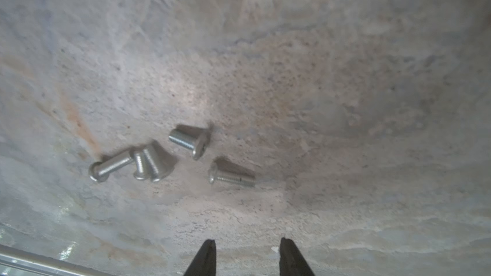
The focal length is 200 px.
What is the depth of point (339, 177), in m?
0.10
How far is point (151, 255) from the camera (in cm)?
14.6
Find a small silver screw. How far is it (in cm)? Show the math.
Position in the image: (239, 179)
Endpoints: (208, 170), (248, 186)
Size in pixels = √((248 - 208)² + (186 - 170)²) = 43 px
Actual size ≈ 2.2 cm
Depth = focal length × actual size / size in pixels = 200 × 2.2 / 43 = 10.2 cm
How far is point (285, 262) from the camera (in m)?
0.08
